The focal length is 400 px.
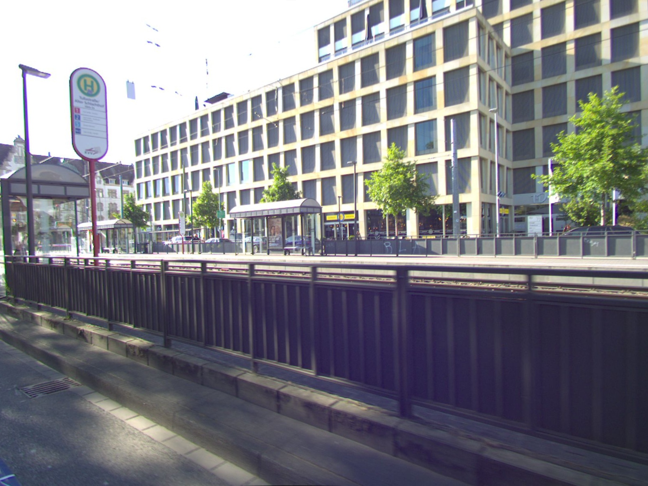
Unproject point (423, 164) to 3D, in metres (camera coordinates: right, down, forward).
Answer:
(8.98, -6.93, 37.42)

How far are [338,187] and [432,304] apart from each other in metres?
37.4

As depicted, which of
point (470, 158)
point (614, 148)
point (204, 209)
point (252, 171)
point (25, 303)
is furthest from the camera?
point (252, 171)

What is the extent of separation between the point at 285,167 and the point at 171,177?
2425 centimetres

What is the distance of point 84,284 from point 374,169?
36.4 meters

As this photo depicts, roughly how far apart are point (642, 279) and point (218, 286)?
10287mm

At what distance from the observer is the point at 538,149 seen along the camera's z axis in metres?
41.5

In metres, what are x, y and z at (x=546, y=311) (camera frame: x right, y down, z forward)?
(2.74, 0.82, 5.24)

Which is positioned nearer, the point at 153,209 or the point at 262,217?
the point at 262,217

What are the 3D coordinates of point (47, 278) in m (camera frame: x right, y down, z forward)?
(-4.71, 0.60, 6.54)

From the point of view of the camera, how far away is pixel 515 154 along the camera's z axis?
42.9m

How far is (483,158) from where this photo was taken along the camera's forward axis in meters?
35.7

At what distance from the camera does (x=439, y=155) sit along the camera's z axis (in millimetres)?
36328

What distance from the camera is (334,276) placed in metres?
15.1

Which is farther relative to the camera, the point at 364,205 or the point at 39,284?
the point at 364,205

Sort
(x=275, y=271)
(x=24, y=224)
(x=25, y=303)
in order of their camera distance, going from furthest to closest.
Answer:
1. (x=275, y=271)
2. (x=24, y=224)
3. (x=25, y=303)

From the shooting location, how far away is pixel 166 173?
63028mm

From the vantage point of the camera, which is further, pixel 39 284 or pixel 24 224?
pixel 24 224

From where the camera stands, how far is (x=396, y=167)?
31676 mm

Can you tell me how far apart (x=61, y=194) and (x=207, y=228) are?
3983 centimetres

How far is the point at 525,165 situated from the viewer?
4221 centimetres

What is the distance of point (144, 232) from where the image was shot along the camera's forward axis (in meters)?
59.3

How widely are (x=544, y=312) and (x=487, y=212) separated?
112 feet
